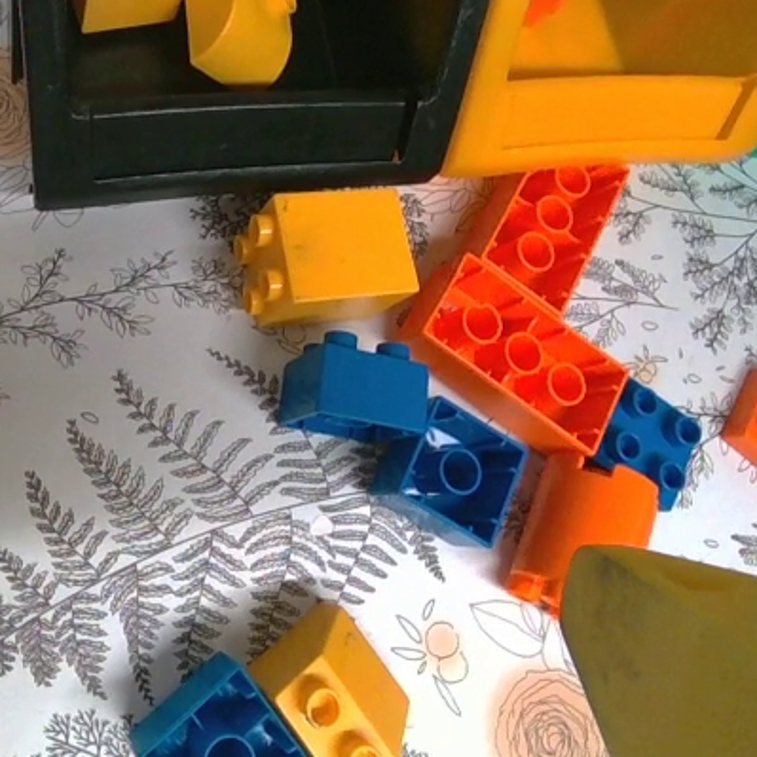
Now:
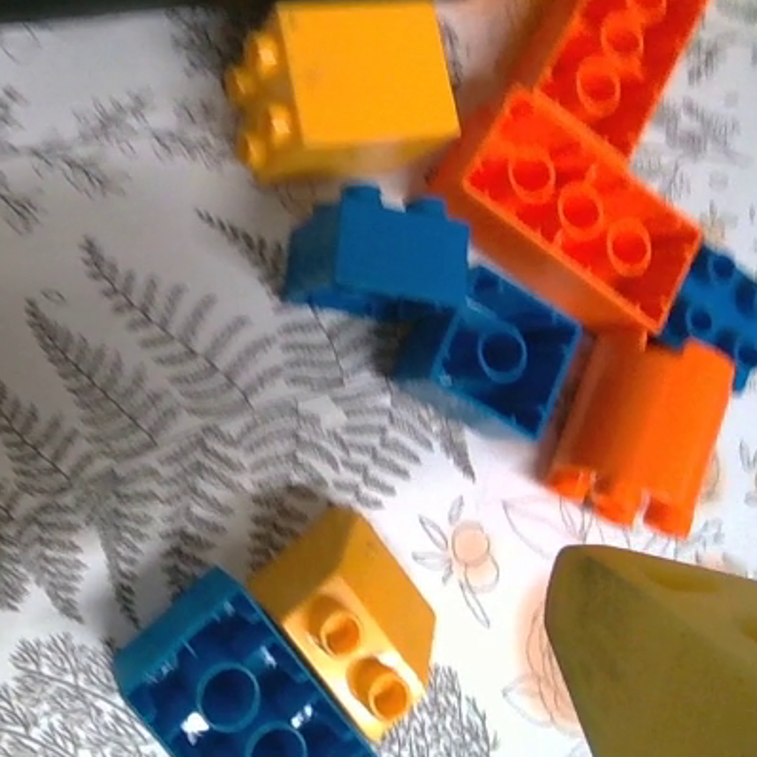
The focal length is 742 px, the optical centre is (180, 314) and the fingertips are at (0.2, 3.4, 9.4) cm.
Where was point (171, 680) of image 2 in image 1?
[180, 751]
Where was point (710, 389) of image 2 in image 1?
[638, 505]
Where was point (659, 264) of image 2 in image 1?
[592, 398]
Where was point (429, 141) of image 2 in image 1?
[395, 297]
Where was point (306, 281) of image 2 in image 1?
[297, 409]
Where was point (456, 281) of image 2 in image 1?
[418, 411]
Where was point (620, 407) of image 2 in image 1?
[563, 520]
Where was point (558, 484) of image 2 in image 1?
[516, 588]
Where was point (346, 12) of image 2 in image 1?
[327, 198]
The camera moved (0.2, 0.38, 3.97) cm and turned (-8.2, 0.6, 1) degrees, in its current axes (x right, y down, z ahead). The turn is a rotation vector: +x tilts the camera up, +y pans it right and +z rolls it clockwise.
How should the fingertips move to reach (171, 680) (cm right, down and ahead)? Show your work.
Same point in image 1: (180, 751)
Lens distortion: small
Without the rotation = (180, 751) rotated by (8.2, -0.6, -1) degrees = (179, 618)
Shift in y = 618 - 680 = -62 px
Pixels from centre = 618 - 314 = 304 px
Depth = (focal length * move down - pixels from centre * move ahead) / shift = (742 * 0.38 - 304 * 3.97) / (-62) = (281.96 - 1206.88) / (-62) = -924.92 / (-62) = 14.9 cm
Right of the camera = (x - centre x) * depth / focal length = (171 - 180) * 14.9 / 742 = -0.2 cm
Down from the camera = (y - centre y) * depth / focal length = (680 - 314) * 14.9 / 742 = 7.3 cm
From the fingertips = (right, down, depth) - fingertips = (-0.2, 7.3, 14.9) - (0.2, 3.4, 9.4) = (-0.4, 3.9, 5.5) cm
Between the fingers? no
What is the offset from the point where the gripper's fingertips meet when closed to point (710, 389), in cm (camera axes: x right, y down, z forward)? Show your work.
Same point in image 1: (638, 505)
Lens distortion: small
Without the rotation = (638, 505) rotated by (8.2, -0.6, -1) degrees = (618, 387)
Shift in x = 618 - 710 = -92 px
Pixels from centre = 618 - 180 = 438 px
Depth = (focal length * move right - pixels from centre * move ahead) / shift = (742 * 0.2 - 438 * 3.97) / (-92) = (148.4 - 1738.86) / (-92) = -1590.46 / (-92) = 17.3 cm
Right of the camera ≈ 12.5 cm
Down from the camera ≈ 1.8 cm
From the fingertips = (right, down, depth) - fingertips = (12.5, 1.8, 17.3) - (0.2, 3.4, 9.4) = (12.3, -1.6, 7.9) cm
Between the fingers? no
